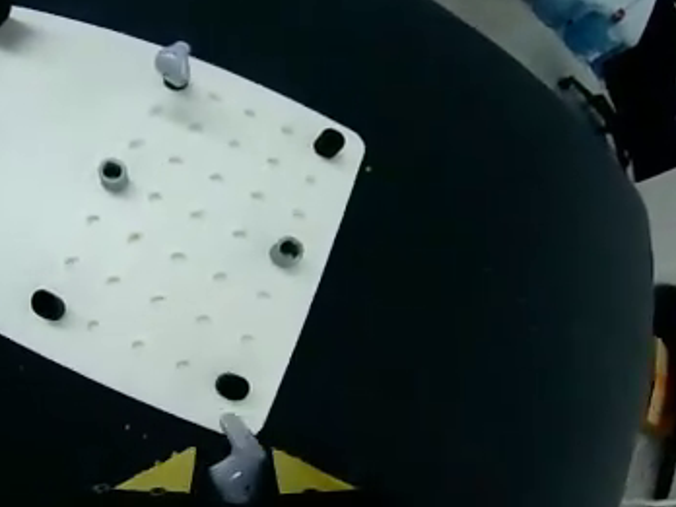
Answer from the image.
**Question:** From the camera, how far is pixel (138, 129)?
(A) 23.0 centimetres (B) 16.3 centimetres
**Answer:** (B) 16.3 centimetres

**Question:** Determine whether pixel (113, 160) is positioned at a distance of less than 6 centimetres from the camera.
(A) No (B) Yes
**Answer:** (A) No

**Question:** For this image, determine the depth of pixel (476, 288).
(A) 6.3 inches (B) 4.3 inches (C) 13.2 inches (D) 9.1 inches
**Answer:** (D) 9.1 inches

